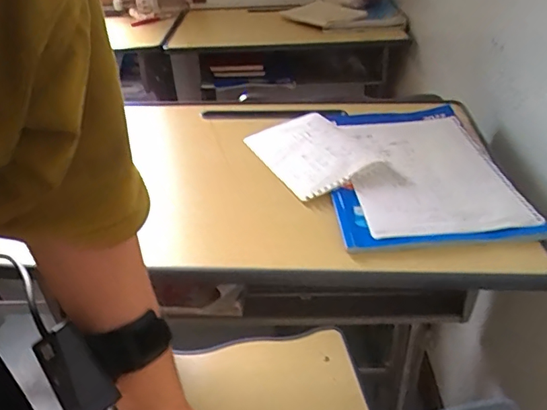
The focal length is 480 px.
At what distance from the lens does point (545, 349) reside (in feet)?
2.100

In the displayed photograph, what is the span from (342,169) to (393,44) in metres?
0.712

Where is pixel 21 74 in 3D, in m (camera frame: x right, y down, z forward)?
(-0.112, -0.058, 0.215)

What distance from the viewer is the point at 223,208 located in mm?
653

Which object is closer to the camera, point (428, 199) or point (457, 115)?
point (428, 199)

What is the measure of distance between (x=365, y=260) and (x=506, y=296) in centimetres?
29.1

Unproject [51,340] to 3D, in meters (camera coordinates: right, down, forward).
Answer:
(-0.157, 0.096, 0.341)

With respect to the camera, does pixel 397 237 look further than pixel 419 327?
No

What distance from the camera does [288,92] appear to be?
1246mm

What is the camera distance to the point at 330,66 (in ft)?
4.058

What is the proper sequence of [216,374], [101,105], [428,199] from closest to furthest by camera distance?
[101,105] < [428,199] < [216,374]

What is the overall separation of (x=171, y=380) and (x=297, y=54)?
1.078 m

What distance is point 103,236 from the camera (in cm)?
34.0

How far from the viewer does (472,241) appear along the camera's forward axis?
480 mm

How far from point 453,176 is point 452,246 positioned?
13.8 centimetres

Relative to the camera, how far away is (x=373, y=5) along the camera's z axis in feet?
4.289

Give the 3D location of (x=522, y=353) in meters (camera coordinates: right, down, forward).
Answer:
(0.349, 0.208, 0.675)

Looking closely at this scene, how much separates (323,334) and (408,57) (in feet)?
2.438

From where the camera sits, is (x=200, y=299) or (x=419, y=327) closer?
(x=200, y=299)

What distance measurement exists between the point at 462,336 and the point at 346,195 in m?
0.375

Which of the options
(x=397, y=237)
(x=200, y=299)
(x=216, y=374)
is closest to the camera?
(x=397, y=237)

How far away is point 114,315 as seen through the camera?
1.215ft

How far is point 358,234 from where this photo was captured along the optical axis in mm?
501
